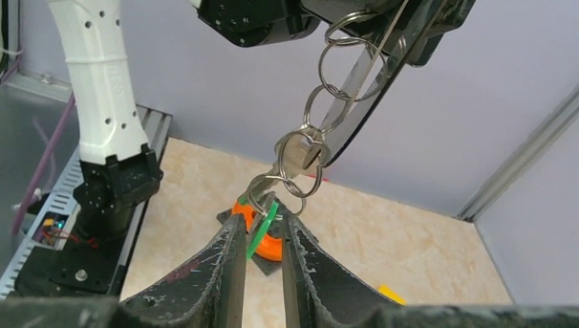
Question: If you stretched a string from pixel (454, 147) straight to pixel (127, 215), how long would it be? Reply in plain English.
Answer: The vector from pixel (454, 147) to pixel (127, 215) has a length of 0.673 m.

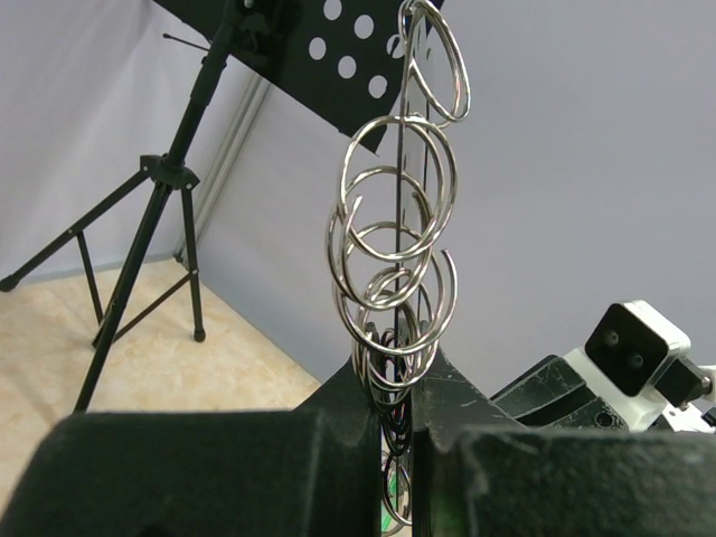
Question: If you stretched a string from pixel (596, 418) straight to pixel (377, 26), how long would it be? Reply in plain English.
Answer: The vector from pixel (596, 418) to pixel (377, 26) has a length of 0.415 m.

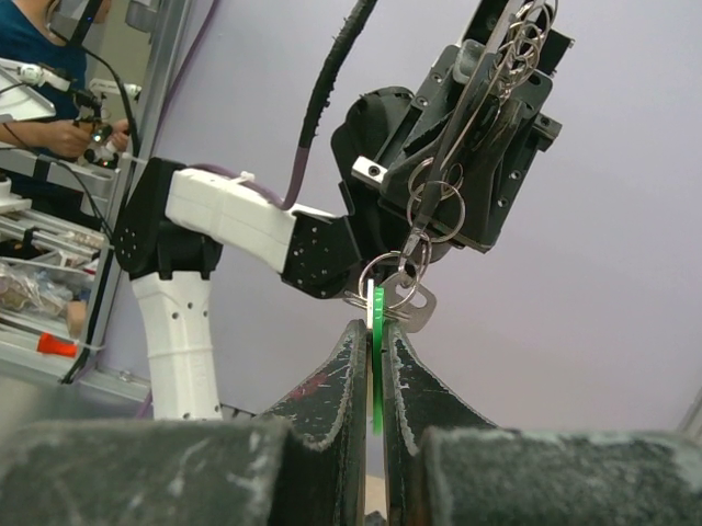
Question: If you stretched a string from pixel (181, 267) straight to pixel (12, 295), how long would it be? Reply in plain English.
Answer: The vector from pixel (181, 267) to pixel (12, 295) has a length of 0.601 m.

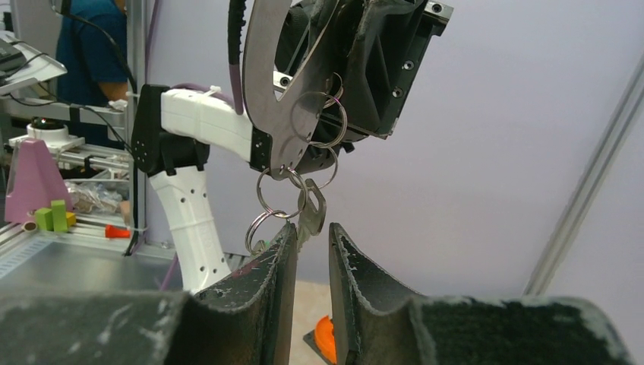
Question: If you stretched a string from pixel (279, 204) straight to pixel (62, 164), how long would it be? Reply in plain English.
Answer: The vector from pixel (279, 204) to pixel (62, 164) has a length of 0.864 m.

